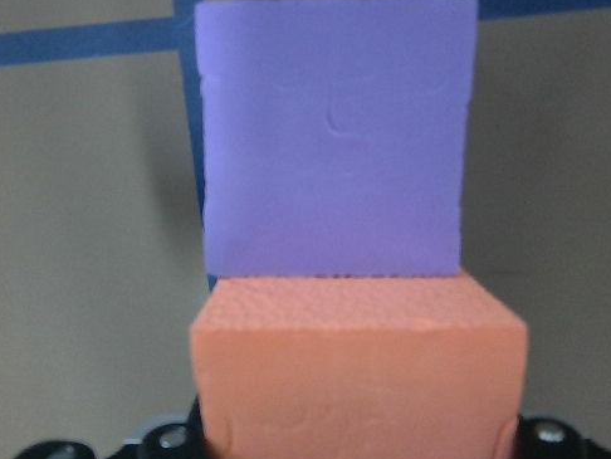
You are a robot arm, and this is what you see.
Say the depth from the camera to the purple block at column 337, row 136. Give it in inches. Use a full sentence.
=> The depth of the purple block at column 337, row 136 is 4.9 inches.
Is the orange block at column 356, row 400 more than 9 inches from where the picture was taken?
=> No.
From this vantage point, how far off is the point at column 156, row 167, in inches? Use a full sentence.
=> The camera sees the point at column 156, row 167 at a depth of 7.6 inches.
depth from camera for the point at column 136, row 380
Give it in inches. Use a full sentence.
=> The camera is separated from the point at column 136, row 380 by 8.4 inches.
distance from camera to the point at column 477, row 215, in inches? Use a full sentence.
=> Along the camera's viewing axis, the point at column 477, row 215 is 7.6 inches out.
